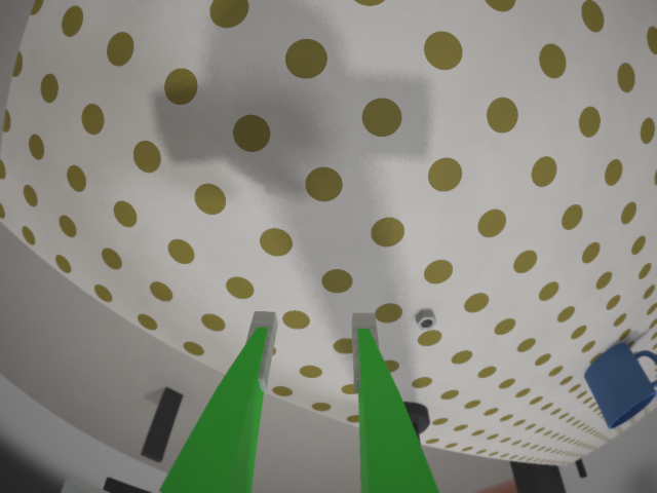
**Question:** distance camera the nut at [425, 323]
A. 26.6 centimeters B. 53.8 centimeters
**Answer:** A

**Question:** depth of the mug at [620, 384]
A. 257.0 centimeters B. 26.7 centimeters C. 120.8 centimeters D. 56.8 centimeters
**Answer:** B

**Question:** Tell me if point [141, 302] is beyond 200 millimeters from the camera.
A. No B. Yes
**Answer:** B

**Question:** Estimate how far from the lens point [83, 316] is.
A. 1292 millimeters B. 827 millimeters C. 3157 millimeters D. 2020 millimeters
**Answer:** A

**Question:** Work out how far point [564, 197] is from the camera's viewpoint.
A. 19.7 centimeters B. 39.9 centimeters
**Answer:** A

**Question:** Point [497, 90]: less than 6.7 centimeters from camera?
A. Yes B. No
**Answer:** B

